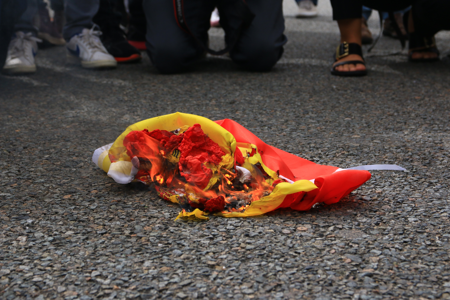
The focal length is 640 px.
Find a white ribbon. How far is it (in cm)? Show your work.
Position in the image: (375, 167)
Edge pixels: (335, 171), (407, 170)
Size in pixels = √((407 - 335)² + (171 - 170)²) = 72 px
True size ≈ 18.0 cm
Depth = focal length × true size / size in pixels = 640 × 18.0 / 72 = 160.0 cm
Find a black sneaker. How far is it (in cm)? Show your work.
Position in the image: (119, 46)
Edge pixels: (100, 27), (137, 61)
Size in pixels = √((137 - 100)² + (61 - 27)²) = 50 px
True size ≈ 20.9 cm
Depth = focal length × true size / size in pixels = 640 × 20.9 / 50 = 267.5 cm
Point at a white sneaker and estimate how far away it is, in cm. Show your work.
Position in the image: (89, 50)
Edge pixels: (70, 38), (115, 66)
Size in pixels = √((115 - 70)² + (66 - 38)²) = 53 px
True size ≈ 20.6 cm
Depth = focal length × true size / size in pixels = 640 × 20.6 / 53 = 248.8 cm
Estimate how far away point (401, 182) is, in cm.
167.1
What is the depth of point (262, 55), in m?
2.472
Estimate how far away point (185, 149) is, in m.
1.611
